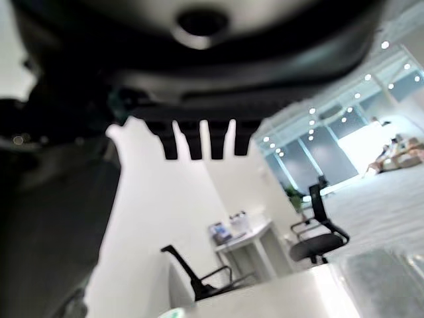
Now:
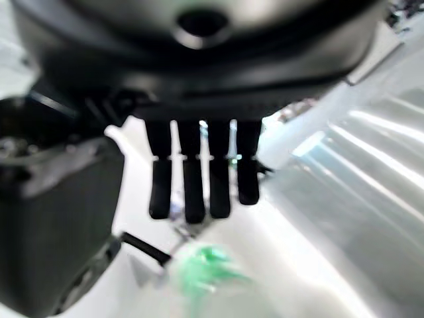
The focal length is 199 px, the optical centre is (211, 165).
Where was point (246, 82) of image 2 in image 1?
on the gripper
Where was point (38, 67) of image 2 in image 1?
on the gripper
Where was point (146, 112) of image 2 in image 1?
on the gripper
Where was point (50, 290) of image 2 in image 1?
on the gripper
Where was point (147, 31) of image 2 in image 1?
on the gripper
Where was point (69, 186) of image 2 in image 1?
on the gripper
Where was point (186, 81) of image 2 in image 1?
on the gripper
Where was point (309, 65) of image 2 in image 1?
on the gripper
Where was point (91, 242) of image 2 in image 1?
on the gripper
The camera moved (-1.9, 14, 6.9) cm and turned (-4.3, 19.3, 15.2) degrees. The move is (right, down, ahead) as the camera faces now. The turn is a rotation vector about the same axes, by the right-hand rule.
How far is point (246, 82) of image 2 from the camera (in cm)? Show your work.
In image 1: it moves with the camera, so can't triangulate
Estimated depth ≈ 5.1 cm
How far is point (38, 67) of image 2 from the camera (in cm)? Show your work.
In image 1: it moves with the camera, so can't triangulate
Estimated depth ≈ 5.5 cm
